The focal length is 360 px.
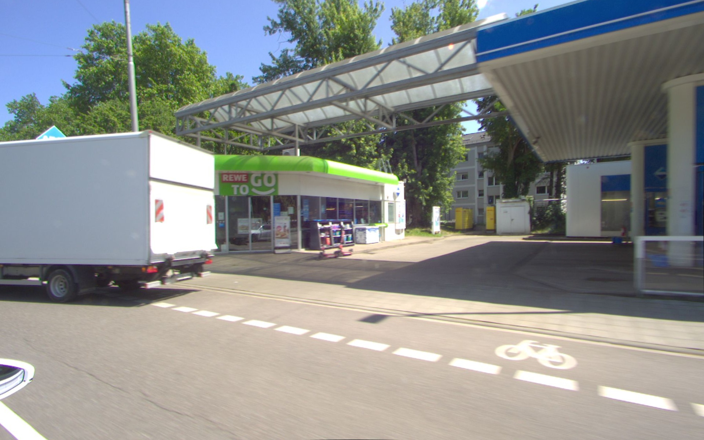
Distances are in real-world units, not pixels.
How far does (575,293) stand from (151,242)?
8470 mm

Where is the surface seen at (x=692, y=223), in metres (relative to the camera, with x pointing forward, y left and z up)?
(8.97, -8.46, 0.09)

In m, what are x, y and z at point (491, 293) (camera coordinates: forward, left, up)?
(7.45, -2.87, -1.34)

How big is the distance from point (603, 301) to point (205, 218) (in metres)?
8.54

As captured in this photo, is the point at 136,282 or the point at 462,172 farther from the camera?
the point at 462,172

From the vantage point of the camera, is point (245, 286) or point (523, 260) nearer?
point (245, 286)

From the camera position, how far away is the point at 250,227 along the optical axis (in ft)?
51.4

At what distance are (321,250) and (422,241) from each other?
894 centimetres

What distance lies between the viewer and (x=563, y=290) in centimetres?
755

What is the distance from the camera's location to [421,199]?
93.8 ft

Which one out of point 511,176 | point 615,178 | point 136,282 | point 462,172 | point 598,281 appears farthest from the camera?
point 462,172

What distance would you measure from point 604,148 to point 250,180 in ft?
56.4

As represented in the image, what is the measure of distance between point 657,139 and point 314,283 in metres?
16.9

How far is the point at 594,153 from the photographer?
1909 cm

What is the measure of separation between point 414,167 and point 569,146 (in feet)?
46.7

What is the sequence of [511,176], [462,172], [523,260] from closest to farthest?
[523,260], [511,176], [462,172]

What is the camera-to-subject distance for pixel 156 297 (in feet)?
26.3

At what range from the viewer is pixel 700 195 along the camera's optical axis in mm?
9003

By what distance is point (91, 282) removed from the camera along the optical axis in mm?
7686

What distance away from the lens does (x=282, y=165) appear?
1464 centimetres

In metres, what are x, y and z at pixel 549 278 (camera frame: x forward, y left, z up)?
(8.94, -4.90, -1.24)

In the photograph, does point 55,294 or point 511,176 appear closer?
point 55,294

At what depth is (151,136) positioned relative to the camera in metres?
7.11
